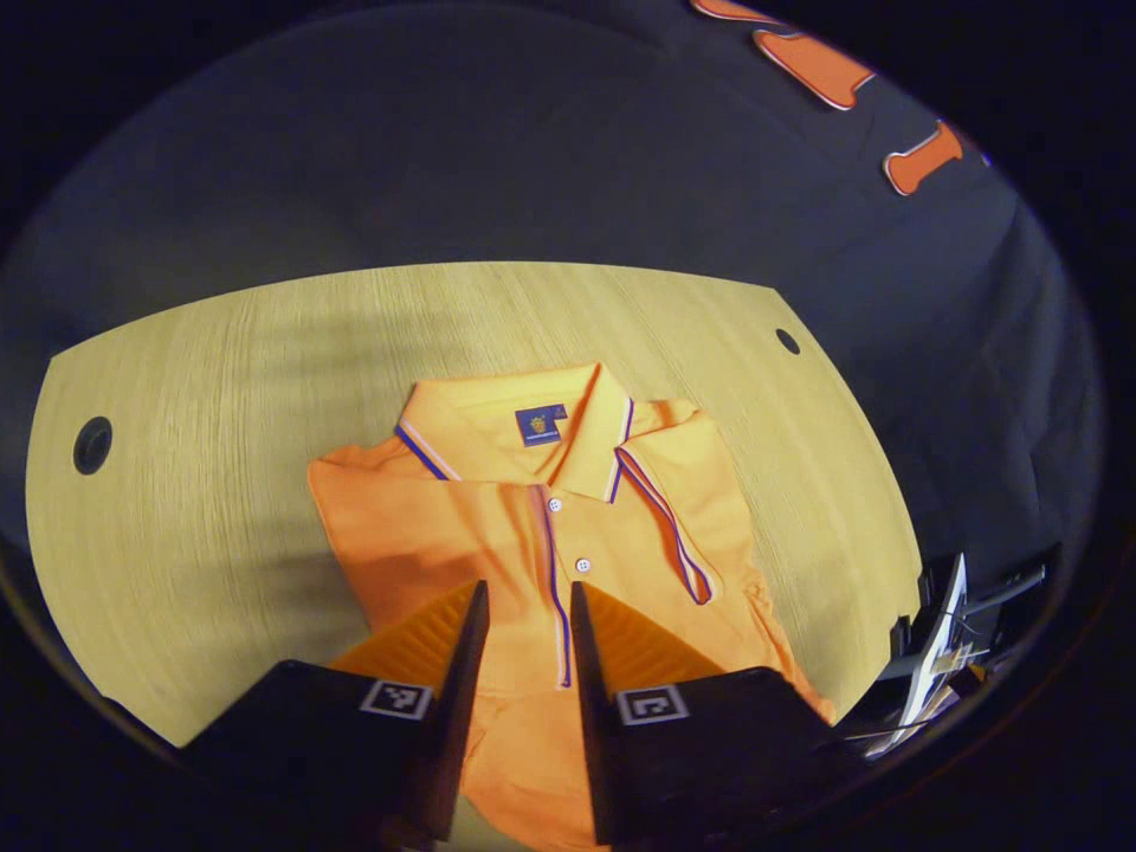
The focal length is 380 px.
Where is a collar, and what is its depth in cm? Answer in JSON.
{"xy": [463, 457], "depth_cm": 24.1}
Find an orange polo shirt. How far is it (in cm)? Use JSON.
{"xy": [547, 483], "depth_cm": 25.0}
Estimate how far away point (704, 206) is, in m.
0.32
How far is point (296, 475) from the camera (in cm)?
20.9
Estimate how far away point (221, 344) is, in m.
0.23
